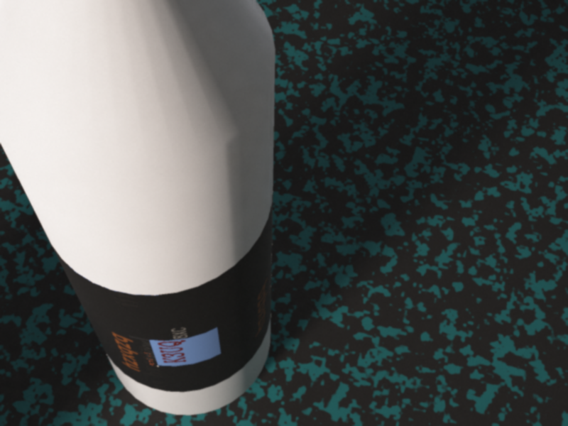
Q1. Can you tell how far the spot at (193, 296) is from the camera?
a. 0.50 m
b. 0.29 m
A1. b

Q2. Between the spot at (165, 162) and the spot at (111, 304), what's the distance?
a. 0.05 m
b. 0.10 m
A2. b

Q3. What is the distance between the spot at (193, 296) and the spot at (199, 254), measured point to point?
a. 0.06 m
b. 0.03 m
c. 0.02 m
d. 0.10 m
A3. b

